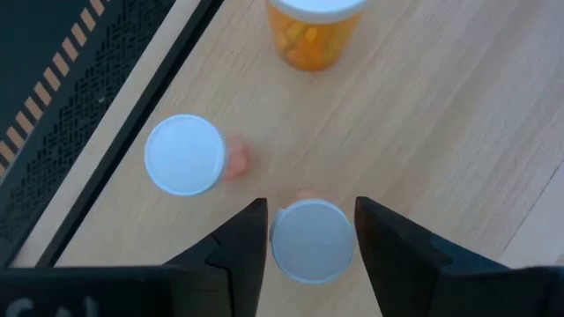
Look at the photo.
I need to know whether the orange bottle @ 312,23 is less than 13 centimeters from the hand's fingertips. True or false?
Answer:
True
